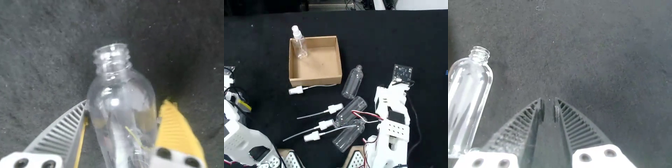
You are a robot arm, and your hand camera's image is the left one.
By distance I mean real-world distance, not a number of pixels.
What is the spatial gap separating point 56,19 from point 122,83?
0.194 feet

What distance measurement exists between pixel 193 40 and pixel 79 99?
0.305 ft

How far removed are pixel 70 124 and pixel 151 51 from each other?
2.85 inches

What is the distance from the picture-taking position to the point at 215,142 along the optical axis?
0.145m

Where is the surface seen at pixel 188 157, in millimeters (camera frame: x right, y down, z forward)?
(36, 34, 72)

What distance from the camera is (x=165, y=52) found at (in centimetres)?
11.1

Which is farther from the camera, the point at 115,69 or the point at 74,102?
the point at 74,102

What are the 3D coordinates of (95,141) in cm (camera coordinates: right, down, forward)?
(-1.2, 5.3, 14.5)

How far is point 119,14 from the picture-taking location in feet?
0.336

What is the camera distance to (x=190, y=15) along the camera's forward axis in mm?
102

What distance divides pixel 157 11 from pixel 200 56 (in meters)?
0.045

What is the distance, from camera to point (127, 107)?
0.319 feet

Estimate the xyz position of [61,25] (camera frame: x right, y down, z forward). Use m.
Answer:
(-0.031, -0.037, 0.105)

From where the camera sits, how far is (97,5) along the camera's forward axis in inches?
3.95

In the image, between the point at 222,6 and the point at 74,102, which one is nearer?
the point at 222,6

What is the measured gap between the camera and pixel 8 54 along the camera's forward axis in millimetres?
112

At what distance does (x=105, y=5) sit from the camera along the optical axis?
100 millimetres

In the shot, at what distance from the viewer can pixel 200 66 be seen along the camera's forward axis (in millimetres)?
115

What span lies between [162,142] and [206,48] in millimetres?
72

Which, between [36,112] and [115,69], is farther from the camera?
[36,112]
